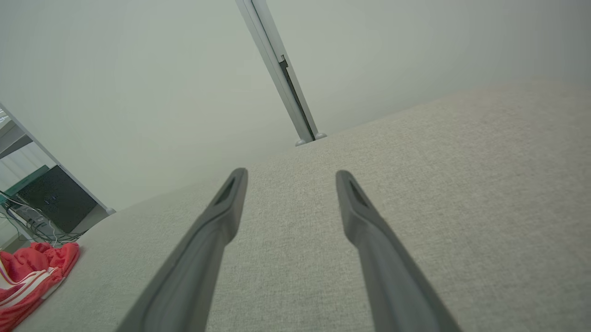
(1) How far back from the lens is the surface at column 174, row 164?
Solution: The surface at column 174, row 164 is at a depth of 86.0 cm.
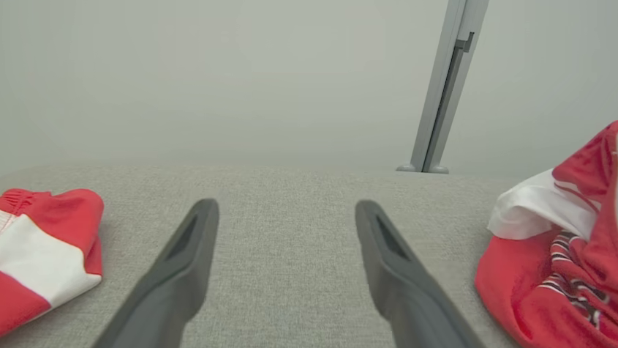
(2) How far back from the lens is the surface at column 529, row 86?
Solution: The surface at column 529, row 86 is at a depth of 69.1 cm.
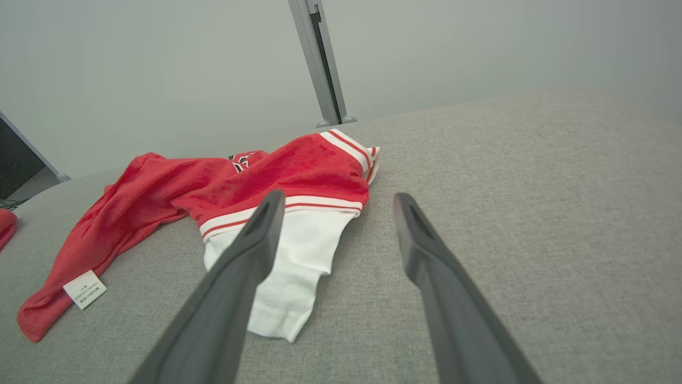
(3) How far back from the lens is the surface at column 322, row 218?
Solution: The surface at column 322, row 218 is at a depth of 21.9 cm.
